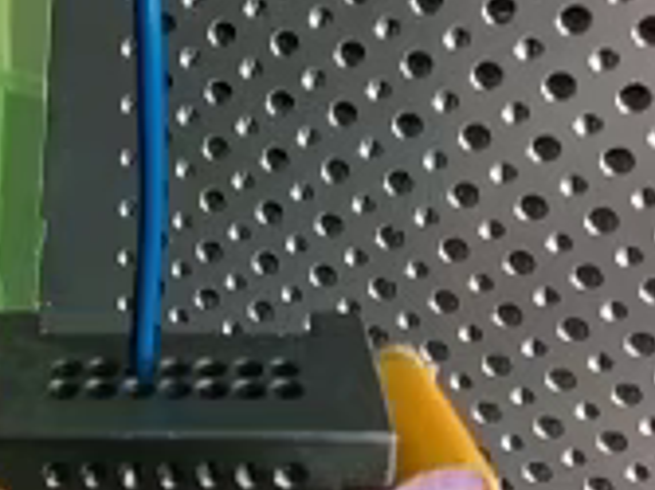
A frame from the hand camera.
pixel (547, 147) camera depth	37 centimetres
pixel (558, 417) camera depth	41 centimetres
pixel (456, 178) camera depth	37 centimetres
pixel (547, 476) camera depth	43 centimetres
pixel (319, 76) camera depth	37 centimetres
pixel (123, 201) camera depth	41 centimetres
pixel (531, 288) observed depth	39 centimetres
